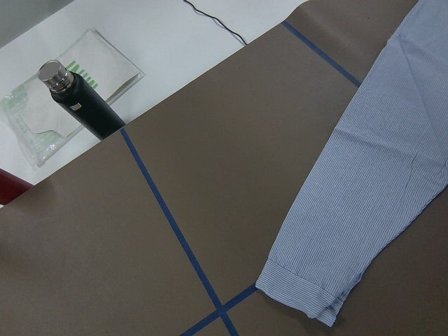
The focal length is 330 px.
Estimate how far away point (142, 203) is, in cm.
57.8
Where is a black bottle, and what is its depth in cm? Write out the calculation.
Location: (72, 92)
Endpoints: (67, 111), (91, 87)
Apparent size = √((91 − 67)² + (111 − 87)²) = 34 px
Real size ≈ 6.8 cm
Depth = focal length × real size / apparent size = 330 × 6.8 / 34 = 66.0 cm
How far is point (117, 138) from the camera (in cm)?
65.1
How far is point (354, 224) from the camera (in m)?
0.48
